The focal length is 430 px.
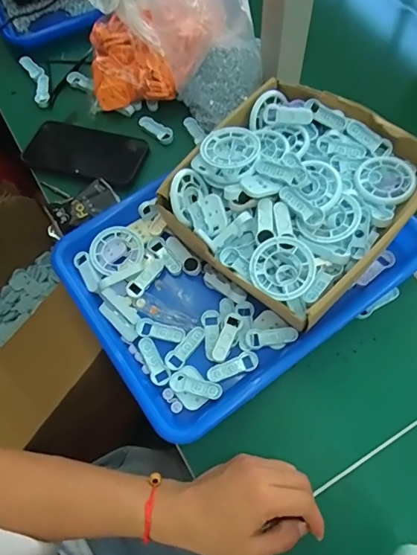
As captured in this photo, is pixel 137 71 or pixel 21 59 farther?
pixel 21 59

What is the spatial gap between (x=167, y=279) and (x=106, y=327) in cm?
8.4

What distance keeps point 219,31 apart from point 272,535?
1.840ft

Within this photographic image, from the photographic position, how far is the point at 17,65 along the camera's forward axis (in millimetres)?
587

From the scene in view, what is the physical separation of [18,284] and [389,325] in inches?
29.52

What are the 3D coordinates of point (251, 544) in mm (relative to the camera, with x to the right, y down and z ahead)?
(33, 203, 329)

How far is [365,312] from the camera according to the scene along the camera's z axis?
43.6 centimetres

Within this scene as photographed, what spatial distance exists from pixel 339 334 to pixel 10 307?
712 millimetres

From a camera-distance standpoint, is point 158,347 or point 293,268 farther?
point 158,347

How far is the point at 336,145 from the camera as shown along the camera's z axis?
0.44 meters

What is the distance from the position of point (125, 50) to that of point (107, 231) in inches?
9.02

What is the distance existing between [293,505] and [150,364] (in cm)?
17.9

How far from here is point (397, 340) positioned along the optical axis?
426mm

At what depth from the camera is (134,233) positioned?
480 millimetres

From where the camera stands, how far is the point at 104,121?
21.96 inches

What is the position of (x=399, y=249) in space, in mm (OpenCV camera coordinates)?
(201, -29, 455)

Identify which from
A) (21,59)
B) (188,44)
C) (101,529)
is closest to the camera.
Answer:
(101,529)

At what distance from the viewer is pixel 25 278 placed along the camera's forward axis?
2.987ft

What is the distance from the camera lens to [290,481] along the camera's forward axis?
345 millimetres

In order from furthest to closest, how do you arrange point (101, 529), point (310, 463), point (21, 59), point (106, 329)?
point (21, 59) > point (106, 329) > point (310, 463) > point (101, 529)

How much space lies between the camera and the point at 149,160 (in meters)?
0.53

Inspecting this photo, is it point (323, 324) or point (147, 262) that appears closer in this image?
point (323, 324)

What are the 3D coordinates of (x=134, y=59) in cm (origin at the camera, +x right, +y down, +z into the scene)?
(-9.1, -26.7, 53.0)
